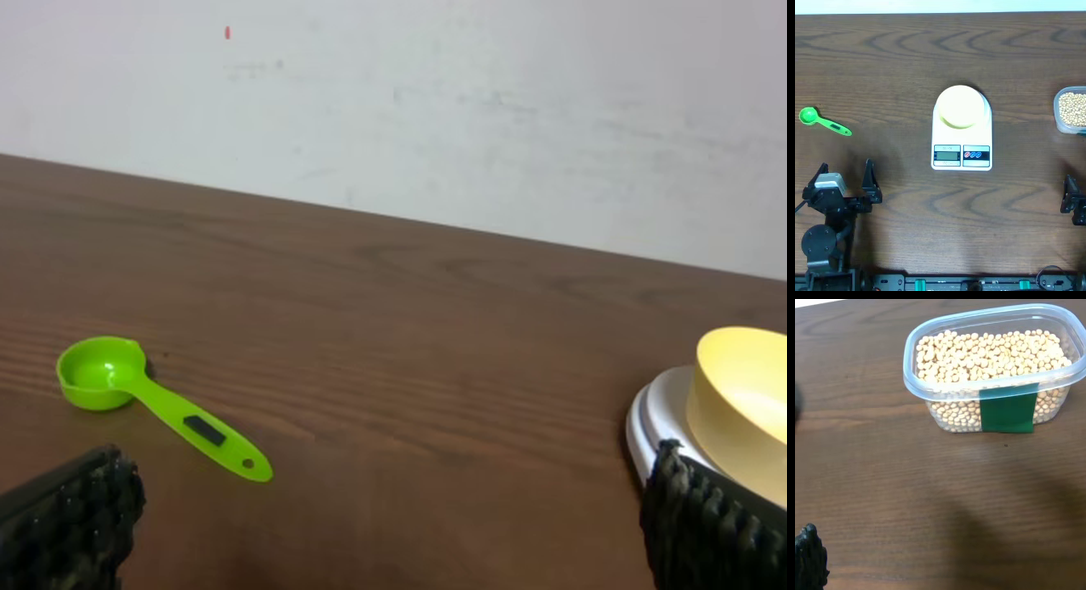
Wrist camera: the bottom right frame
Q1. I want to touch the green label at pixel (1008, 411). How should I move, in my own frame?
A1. Right by 0.045 metres, up by 0.003 metres, forward by 0.158 metres

